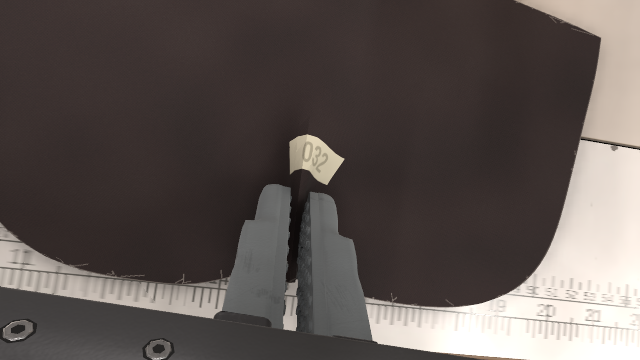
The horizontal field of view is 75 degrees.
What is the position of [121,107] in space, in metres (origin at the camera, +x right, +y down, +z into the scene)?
(-0.080, -0.029, 0.169)

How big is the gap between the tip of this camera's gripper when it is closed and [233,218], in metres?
0.03

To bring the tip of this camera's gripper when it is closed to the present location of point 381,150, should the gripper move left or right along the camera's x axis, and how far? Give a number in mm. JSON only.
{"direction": "right", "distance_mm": 36}

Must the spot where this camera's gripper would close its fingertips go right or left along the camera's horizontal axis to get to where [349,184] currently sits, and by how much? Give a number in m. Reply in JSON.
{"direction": "right", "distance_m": 0.022}

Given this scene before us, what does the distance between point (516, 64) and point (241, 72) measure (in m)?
0.13

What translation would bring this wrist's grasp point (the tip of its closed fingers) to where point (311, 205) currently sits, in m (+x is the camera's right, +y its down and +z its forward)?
(0.007, -0.003, -0.014)

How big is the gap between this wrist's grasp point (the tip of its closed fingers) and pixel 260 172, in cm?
2.3

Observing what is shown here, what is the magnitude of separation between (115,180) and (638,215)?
9.68 inches

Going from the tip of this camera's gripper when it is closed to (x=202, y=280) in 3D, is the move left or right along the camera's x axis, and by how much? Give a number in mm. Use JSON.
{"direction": "left", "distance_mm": 38}

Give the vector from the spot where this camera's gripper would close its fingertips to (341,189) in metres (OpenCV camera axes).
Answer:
(0.019, -0.008, 0.014)

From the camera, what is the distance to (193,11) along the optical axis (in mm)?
176

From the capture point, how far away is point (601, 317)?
20.3 centimetres

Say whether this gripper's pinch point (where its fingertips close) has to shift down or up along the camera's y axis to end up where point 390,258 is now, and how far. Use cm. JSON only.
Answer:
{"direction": "down", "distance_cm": 2.2}

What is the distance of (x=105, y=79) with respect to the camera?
0.17 m

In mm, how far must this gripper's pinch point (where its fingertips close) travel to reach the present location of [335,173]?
24

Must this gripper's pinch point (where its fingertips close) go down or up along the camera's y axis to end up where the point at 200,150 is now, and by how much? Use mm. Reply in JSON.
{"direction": "up", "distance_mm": 24}

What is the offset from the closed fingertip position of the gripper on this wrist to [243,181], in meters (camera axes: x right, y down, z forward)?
(-0.022, -0.011, 0.010)

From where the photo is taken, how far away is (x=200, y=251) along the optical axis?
6.71 inches

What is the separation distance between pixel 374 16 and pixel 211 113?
0.265 ft

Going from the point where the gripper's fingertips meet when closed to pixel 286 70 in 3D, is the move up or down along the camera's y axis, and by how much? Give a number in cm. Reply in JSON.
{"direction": "up", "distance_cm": 5.6}
